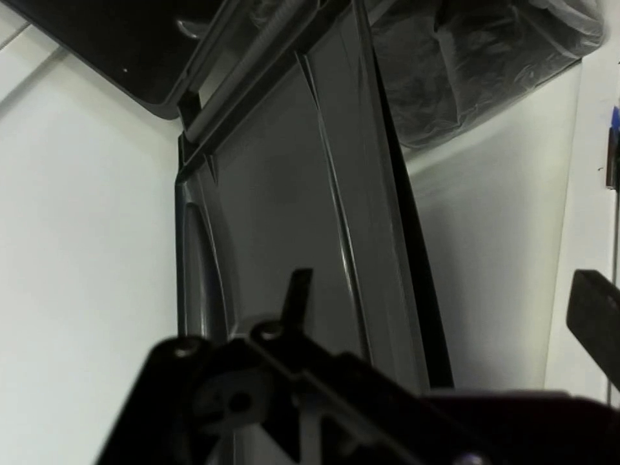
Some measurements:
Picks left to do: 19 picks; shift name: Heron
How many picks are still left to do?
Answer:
19 picks
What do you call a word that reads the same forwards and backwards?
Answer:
A palindrome
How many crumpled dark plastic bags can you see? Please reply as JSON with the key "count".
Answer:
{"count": 1}
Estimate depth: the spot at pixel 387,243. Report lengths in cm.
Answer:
36.6 centimeters
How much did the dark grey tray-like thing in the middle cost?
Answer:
The photo can't tell me that.
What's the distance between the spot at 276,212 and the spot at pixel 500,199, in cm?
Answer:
27.7 centimeters
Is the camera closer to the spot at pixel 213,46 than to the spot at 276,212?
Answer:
no
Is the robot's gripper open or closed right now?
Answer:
Hard to tell from this view.
